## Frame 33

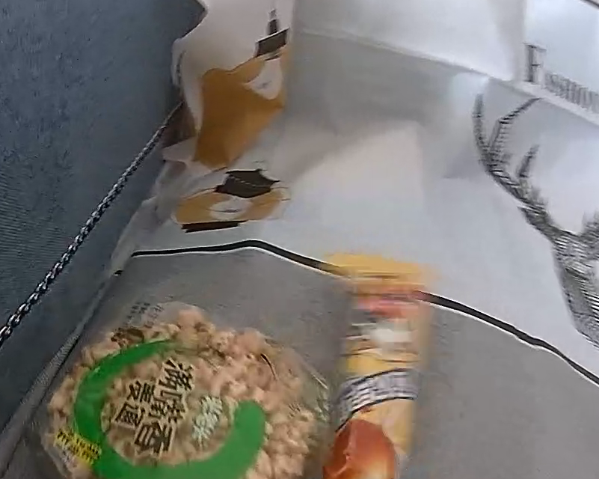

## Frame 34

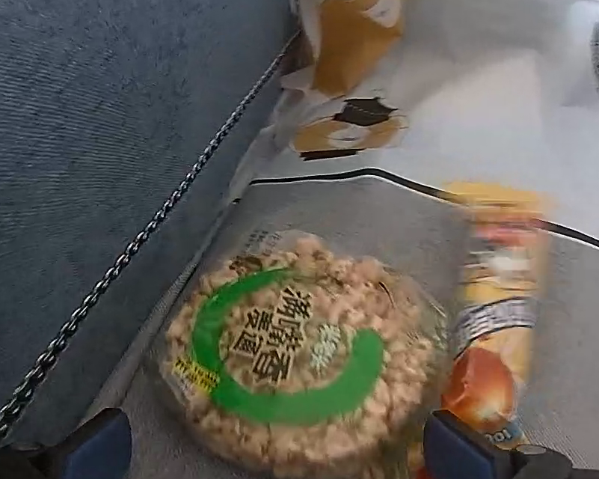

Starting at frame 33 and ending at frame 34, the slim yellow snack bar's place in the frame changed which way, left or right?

right

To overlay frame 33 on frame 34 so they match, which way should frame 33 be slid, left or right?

right

